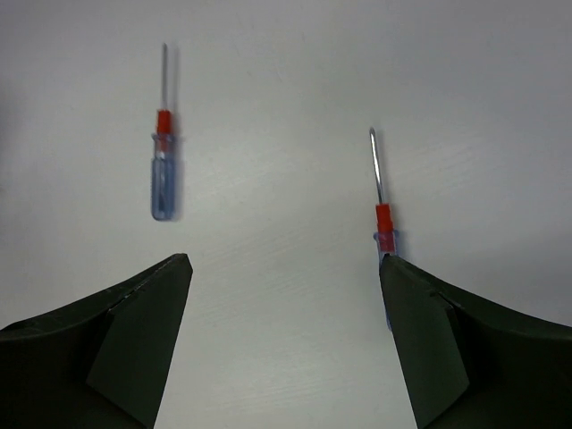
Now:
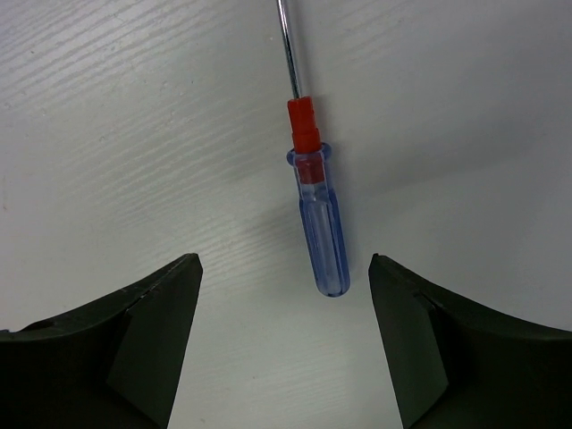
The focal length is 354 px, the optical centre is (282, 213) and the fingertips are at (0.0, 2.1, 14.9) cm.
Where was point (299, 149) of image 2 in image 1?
[380, 231]
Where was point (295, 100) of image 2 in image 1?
[380, 205]
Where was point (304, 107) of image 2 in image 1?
[384, 209]
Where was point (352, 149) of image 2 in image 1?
[413, 235]
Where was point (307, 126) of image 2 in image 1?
[386, 219]
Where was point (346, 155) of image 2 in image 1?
[409, 238]
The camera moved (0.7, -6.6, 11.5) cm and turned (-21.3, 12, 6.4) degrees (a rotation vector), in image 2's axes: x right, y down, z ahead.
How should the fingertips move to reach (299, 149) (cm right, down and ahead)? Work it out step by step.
Same point in image 1: (380, 231)
Lens distortion: small
Corrected for the turn = (380, 231) rotated by (21.3, -12, -6.4) degrees = (300, 90)
Shift in y = 90 - 149 = -59 px
Pixels from centre = 90 - 213 = -123 px
Depth = (focal length * move down - pixels from centre * move ahead) / shift = (354 * (-6.6) - (-123) * 11.5) / (-59) = (-2336.4 - (-1414.5)) / (-59) = -921.9 / (-59) = 15.6 cm
Right of the camera = (x - centre x) * depth / focal length = (299 - 282) * 15.6 / 354 = 0.7 cm
Down from the camera = (y - centre y) * depth / focal length = (149 - 213) * 15.6 / 354 = -2.8 cm
From the fingertips = (right, down, depth) - fingertips = (0.7, -2.8, 15.6) - (0.0, 2.1, 14.9) = (0.7, -4.9, 0.7) cm
Between the fingers? no
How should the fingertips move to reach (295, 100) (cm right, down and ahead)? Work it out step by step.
Same point in image 1: (380, 205)
Lens distortion: small
Corrected for the turn = (380, 205) rotated by (21.3, -12, -6.4) degrees = (299, 61)
Shift in y = 61 - 100 = -39 px
Pixels from centre = 61 - 213 = -152 px
Depth = (focal length * move down - pixels from centre * move ahead) / shift = (354 * (-6.6) - (-152) * 11.5) / (-39) = (-2336.4 - (-1748)) / (-39) = -588.4 / (-39) = 15.1 cm
Right of the camera = (x - centre x) * depth / focal length = (295 - 282) * 15.1 / 354 = 0.6 cm
Down from the camera = (y - centre y) * depth / focal length = (100 - 213) * 15.1 / 354 = -4.8 cm
From the fingertips = (right, down, depth) - fingertips = (0.6, -4.8, 15.1) - (0.0, 2.1, 14.9) = (0.6, -6.9, 0.2) cm
Between the fingers? no
